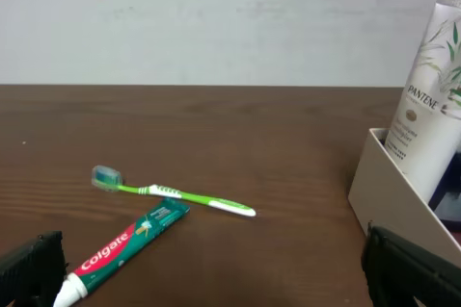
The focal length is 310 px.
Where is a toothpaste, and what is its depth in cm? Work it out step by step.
Location: (93, 272)
Endpoints: (109, 243), (125, 261)
Size in the image = √((125 - 109)² + (261 - 243)²) = 24 px
Actual size ≈ 2.1 cm
Distance from the camera = focal length × actual size / size in the image = 310 × 2.1 / 24 = 27.1 cm
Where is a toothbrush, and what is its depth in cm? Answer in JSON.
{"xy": [105, 176], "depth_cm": 35.7}
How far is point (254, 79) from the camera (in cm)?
61.2
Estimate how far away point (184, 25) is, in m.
0.561
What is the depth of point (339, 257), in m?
0.287
